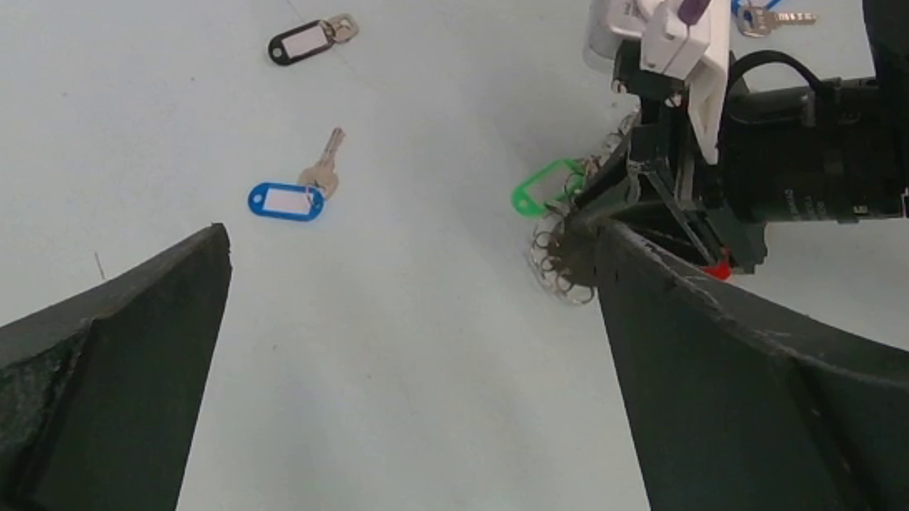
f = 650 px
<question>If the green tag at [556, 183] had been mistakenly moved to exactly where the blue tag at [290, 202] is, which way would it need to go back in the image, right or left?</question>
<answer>Right</answer>
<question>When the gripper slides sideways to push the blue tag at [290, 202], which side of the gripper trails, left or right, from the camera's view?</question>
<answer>Right</answer>
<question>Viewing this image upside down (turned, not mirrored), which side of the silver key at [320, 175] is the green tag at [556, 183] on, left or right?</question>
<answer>Left</answer>
